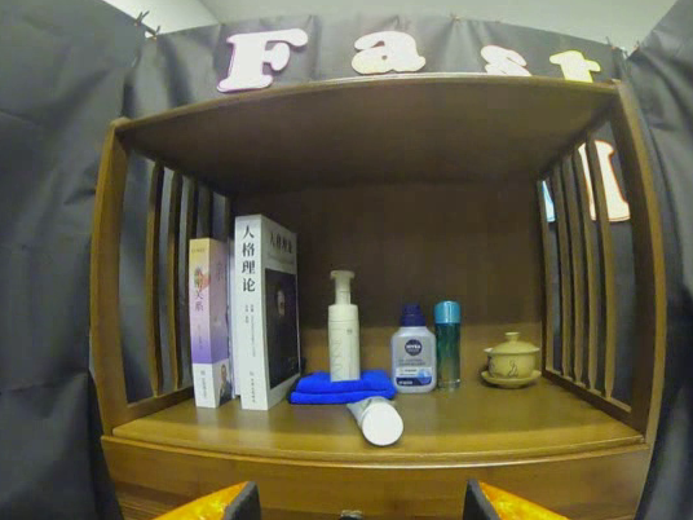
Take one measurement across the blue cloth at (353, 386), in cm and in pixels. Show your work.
Physical size ≈ 13.1 cm
Endpoints: (292, 390), (393, 385)
Size in pixels = √((393 - 292)² + (390 - 385)²) = 101 px
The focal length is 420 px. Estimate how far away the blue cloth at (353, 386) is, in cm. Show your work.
Depth = focal length × physical size / size in pixels = 420 × 13.1 / 101 = 54.5 cm
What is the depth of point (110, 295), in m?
0.395
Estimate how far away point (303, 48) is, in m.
1.259
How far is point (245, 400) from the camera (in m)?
0.502
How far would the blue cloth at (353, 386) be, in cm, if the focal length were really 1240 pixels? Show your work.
Depth = focal length × physical size / size in pixels = 1240 × 13.1 / 101 = 160.8 cm
